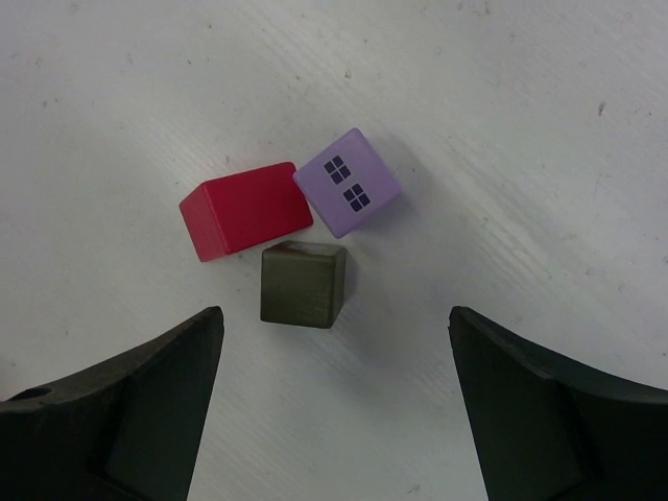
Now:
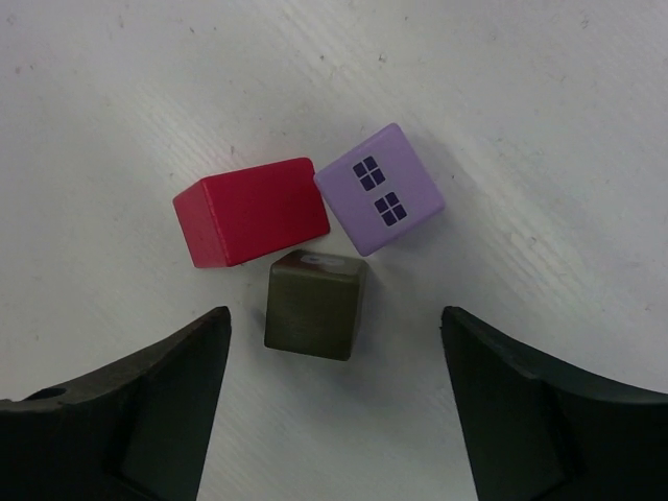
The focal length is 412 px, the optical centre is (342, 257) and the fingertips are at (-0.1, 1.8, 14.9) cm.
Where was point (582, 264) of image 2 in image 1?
[530, 239]
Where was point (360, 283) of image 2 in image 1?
[337, 263]
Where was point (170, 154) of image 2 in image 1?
[175, 166]
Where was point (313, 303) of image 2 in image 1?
[299, 281]
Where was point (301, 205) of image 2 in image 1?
[286, 201]
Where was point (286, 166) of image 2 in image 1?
[272, 169]
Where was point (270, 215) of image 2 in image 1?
[261, 210]
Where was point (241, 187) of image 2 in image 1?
[235, 188]
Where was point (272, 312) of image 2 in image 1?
[265, 291]
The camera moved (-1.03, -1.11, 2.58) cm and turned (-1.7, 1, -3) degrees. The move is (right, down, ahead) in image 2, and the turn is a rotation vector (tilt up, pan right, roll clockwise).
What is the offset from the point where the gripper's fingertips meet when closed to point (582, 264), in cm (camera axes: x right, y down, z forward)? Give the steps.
Match in image 1: (530, 239)
Lens distortion: small
Without the rotation = (530, 239) rotated by (1.7, -1, 3) degrees = (523, 237)
Shift in x = 523 − 582 = -59 px
Pixels from centre = 523 − 342 = 181 px
Depth = (focal length × move right − pixels from centre × move ahead) / shift = (412 × (-1.03) − 181 × 2.58) / (-59) = (-424.36 − 466.98) / (-59) = -891.34 / (-59) = 15.1 cm
Right of the camera = (x − centre x) × depth / focal length = (582 − 342) × 15.1 / 412 = 8.8 cm
Down from the camera = (y − centre y) × depth / focal length = (264 − 257) × 15.1 / 412 = 0.3 cm
From the fingertips = (right, down, depth) − fingertips = (8.8, 0.3, 15.1) − (-0.1, 1.8, 14.9) = (8.9, -1.5, 0.2) cm
Would the fingertips close on that exact spot? no
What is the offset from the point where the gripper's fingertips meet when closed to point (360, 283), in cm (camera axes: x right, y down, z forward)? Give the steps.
Match in image 1: (337, 263)
Lens distortion: small
Without the rotation = (337, 263) rotated by (1.7, -1, 3) degrees = (330, 250)
Shift in y = 250 − 283 = -33 px
Pixels from centre = 250 − 257 = -7 px
Depth = (focal length × move down − pixels from centre × move ahead) / shift = (412 × (-1.11) − (-7) × 2.58) / (-33) = (-457.32 − (-18.06)) / (-33) = -439.26 / (-33) = 13.3 cm
Right of the camera = (x − centre x) × depth / focal length = (360 − 342) × 13.3 / 412 = 0.6 cm
Down from the camera = (y − centre y) × depth / focal length = (283 − 257) × 13.3 / 412 = 0.8 cm
From the fingertips = (right, down, depth) − fingertips = (0.6, 0.8, 13.3) − (-0.1, 1.8, 14.9) = (0.7, -1.0, -1.6) cm
Would the fingertips close on that exact spot? no
